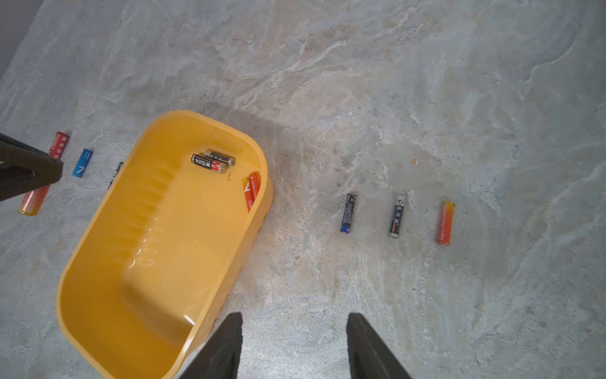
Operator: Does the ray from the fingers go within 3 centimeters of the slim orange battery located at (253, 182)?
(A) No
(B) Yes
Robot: A
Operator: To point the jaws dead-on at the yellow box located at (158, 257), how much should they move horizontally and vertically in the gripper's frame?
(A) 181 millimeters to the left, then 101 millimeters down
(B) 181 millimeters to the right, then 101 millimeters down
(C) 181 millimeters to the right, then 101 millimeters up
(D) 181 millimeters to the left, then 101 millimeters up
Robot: A
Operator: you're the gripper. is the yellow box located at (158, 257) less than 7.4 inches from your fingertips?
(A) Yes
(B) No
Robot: B
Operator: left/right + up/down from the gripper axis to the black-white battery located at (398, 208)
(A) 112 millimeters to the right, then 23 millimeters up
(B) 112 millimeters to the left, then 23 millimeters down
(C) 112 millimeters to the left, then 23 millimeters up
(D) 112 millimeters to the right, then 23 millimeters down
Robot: D
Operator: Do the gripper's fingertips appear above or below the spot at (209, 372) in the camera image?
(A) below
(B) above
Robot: B
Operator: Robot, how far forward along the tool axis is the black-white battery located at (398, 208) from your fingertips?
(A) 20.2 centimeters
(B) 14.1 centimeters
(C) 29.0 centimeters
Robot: B
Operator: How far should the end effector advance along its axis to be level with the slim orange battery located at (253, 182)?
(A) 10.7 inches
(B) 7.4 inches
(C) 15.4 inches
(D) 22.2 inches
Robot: B
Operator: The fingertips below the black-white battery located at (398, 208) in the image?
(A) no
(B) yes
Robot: B
